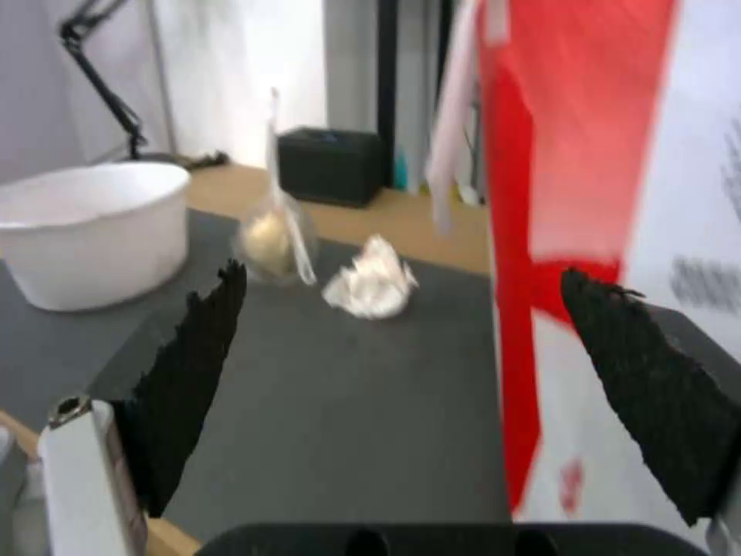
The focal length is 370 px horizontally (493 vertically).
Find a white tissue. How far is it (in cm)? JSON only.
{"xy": [371, 290], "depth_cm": 46.2}
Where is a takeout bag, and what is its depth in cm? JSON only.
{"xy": [610, 97], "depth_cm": 14.8}
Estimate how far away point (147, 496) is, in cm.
7.6
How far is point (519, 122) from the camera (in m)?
0.19
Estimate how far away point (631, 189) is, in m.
0.14
